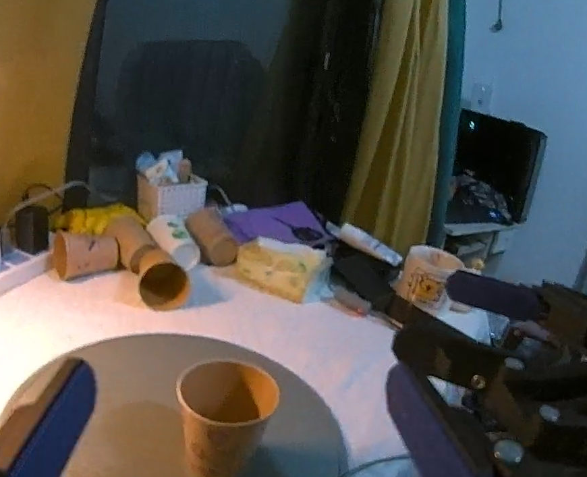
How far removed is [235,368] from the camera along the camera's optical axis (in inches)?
12.01

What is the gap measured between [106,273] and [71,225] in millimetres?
105

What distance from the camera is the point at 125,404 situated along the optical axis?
13.39 inches

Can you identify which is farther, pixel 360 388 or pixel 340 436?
pixel 360 388

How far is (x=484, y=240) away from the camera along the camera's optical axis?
172.2 cm

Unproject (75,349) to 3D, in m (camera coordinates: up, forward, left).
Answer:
(-0.120, 0.391, 0.233)

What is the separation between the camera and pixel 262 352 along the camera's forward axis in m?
0.47

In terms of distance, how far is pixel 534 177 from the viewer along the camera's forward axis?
1.77 meters

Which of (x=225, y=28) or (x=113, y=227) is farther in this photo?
(x=225, y=28)

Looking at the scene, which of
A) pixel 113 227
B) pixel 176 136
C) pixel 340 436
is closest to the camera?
pixel 340 436

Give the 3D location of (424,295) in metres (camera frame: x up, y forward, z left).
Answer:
(-0.088, 0.627, -0.209)

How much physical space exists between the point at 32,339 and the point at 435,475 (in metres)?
0.45

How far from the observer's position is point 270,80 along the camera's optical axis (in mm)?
1156

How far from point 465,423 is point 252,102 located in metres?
1.13

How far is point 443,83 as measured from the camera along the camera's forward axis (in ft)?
4.04

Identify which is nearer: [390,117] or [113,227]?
[113,227]

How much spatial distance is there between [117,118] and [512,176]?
5.690 feet

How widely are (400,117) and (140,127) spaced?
78.7 cm

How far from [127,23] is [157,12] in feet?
0.28

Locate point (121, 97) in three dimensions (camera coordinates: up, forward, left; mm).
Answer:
(300, 776, 351)

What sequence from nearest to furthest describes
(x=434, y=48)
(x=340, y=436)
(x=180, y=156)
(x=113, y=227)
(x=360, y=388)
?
(x=340, y=436) < (x=360, y=388) < (x=113, y=227) < (x=180, y=156) < (x=434, y=48)

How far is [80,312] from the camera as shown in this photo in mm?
466

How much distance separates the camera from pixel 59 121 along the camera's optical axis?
53.5cm
